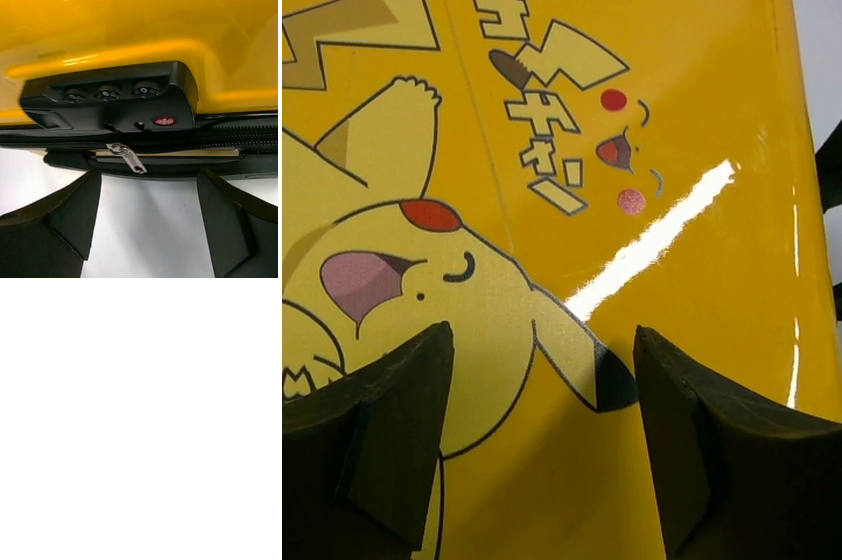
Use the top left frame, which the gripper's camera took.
**Question:** Find the left/right offset of the black combination lock located at [108, 95] relative to the tips of the gripper. Give it in m.
**Answer:** Left 0.014 m

**Question:** distance from fingertips to the yellow shell located at [137, 28] in m?
**Answer:** About 0.096 m

